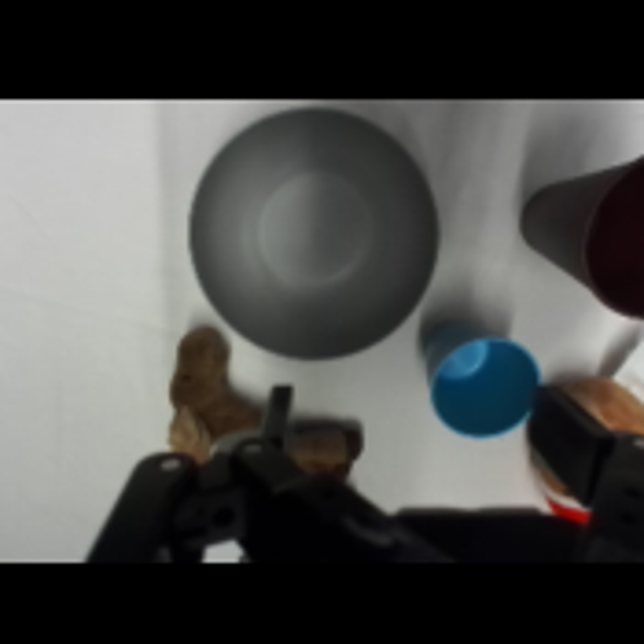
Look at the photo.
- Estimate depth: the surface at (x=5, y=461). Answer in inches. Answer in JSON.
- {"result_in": 17.5}
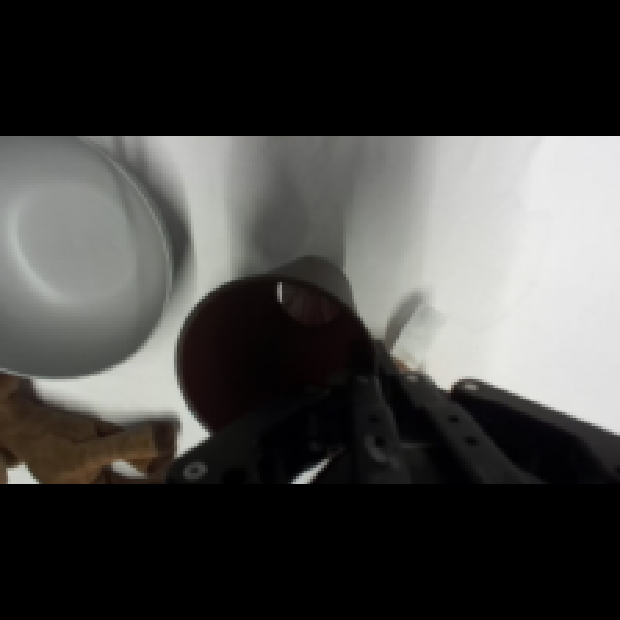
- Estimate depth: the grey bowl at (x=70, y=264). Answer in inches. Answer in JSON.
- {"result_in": 10.6}
